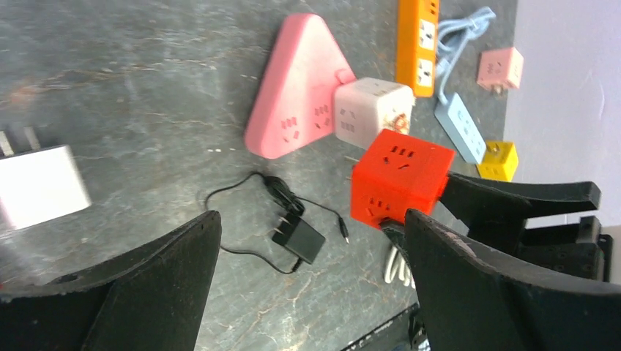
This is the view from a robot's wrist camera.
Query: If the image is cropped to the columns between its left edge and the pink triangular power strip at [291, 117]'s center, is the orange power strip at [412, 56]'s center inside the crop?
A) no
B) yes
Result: A
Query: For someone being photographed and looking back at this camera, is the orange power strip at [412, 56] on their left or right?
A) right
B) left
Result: B
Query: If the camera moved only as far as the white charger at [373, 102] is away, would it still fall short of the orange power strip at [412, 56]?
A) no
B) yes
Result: B
